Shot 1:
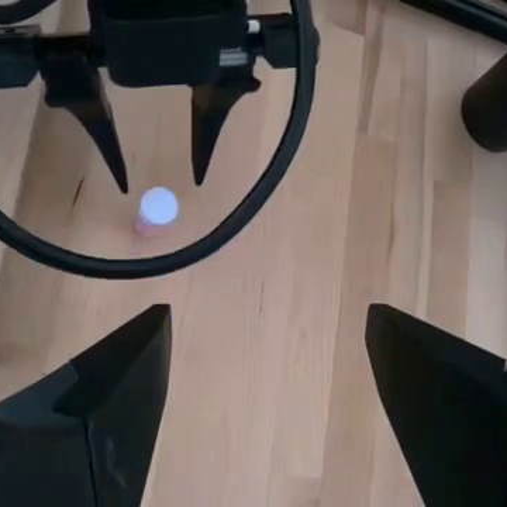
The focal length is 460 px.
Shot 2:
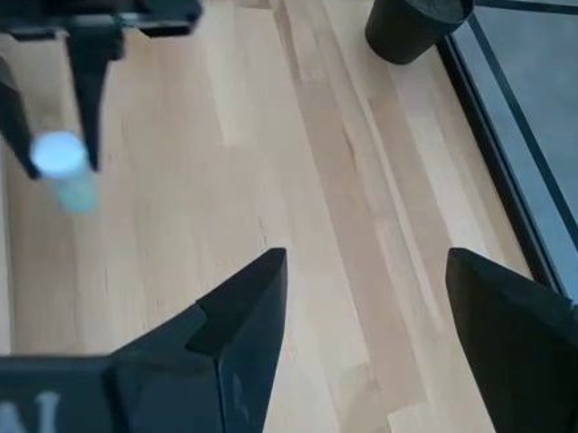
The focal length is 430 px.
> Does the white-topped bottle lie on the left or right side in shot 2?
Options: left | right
left
